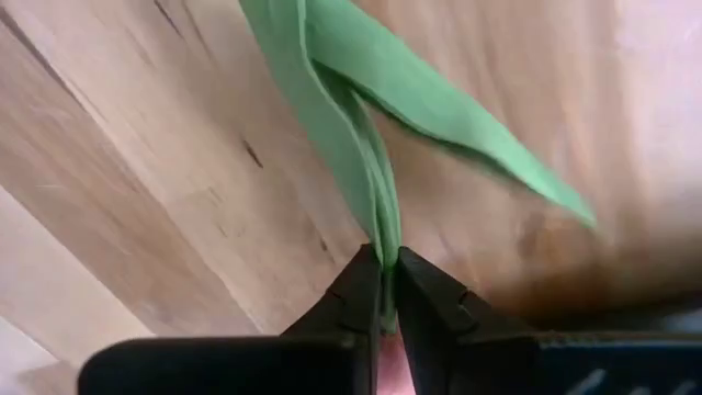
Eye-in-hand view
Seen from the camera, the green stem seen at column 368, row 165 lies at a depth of 9 cm.
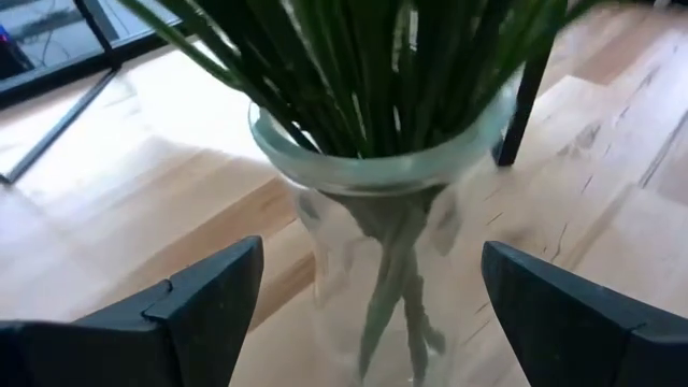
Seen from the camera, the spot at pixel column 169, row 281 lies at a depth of 7 cm.
